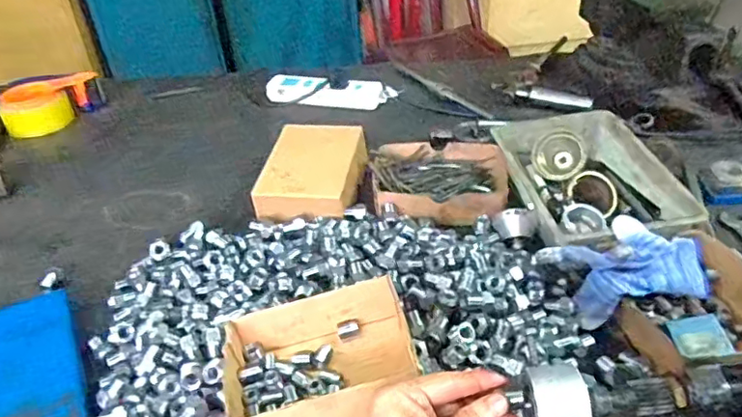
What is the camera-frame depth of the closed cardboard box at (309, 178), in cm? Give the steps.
Edges: (259, 173), (364, 173)
Physical size parallel to the image plane ~ 14.0 cm
Size in pixels = 364 - 259 = 105 px
Focal length ~ 580 px
Distance from the camera = focal length * physical size / size in pixels = 580 * 14.0 / 105 = 77.3 cm
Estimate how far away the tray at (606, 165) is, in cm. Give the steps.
Edges: (491, 130), (711, 232)
Physical size parallel to the image plane ~ 30.5 cm
Size in pixels = sqrt((711 - 491)**2 + (232 - 130)**2) = 242 px
Distance from the camera = focal length * physical size / size in pixels = 580 * 30.5 / 242 = 73.1 cm
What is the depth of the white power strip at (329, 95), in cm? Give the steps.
Edges: (265, 87), (396, 97)
Physical size parallel to the image plane ~ 22.8 cm
Size in pixels = sqrt((396 - 265)**2 + (97 - 87)**2) = 131 px
Distance from the camera = focal length * physical size / size in pixels = 580 * 22.8 / 131 = 100.9 cm
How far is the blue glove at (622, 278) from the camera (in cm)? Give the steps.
Edges: (534, 255), (710, 295)
Physical size parallel to the image plane ~ 18.3 cm
Size in pixels = sqrt((710 - 534)**2 + (295 - 255)**2) = 180 px
Distance from the camera = focal length * physical size / size in pixels = 580 * 18.3 / 180 = 59.0 cm
